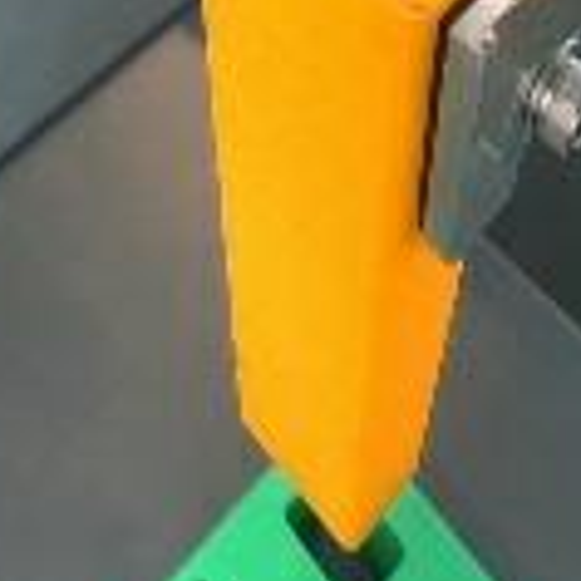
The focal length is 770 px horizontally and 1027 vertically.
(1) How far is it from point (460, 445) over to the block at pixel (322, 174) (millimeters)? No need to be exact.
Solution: 321 mm
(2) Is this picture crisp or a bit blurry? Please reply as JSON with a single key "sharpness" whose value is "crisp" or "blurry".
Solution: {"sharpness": "blurry"}
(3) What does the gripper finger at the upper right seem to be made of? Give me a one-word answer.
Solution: Metal
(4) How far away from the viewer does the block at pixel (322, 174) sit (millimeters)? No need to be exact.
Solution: 143 mm
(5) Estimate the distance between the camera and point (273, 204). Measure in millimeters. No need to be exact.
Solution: 164 mm
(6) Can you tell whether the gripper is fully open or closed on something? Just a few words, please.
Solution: Seemingly closed on an object
